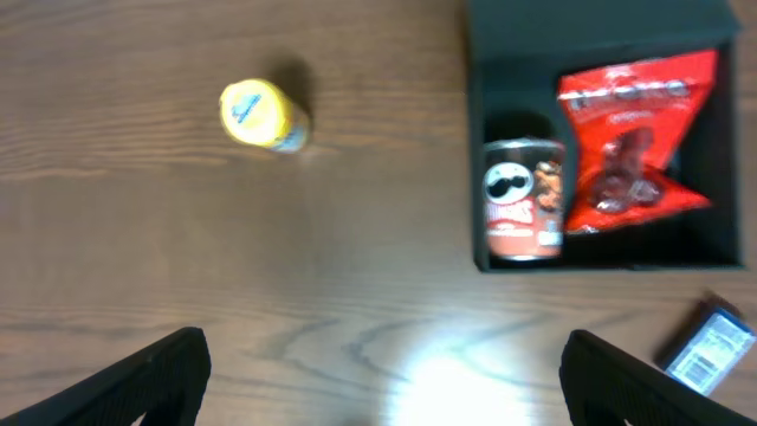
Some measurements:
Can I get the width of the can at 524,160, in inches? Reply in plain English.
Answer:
The can at 524,160 is approximately 2.7 inches in width.
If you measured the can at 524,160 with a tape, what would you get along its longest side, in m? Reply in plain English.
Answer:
End to end, the can at 524,160 spans about 0.103 metres.
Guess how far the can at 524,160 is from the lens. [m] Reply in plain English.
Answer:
The estimated depth of the can at 524,160 from the camera is 0.328 metres.
